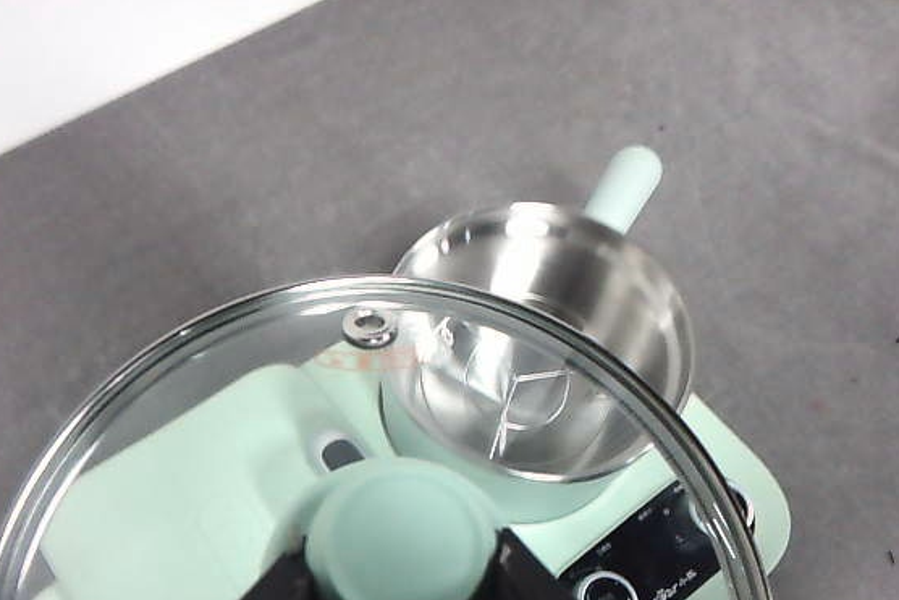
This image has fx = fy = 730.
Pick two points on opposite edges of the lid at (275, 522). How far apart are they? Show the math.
Real size ≈ 15.3 cm
Opposite edges: (7, 522), (744, 522)
Size in the image = 744 - 7 = 737 px
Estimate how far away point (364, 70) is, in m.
0.626
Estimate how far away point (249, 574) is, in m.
0.359
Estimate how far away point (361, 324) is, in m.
0.182
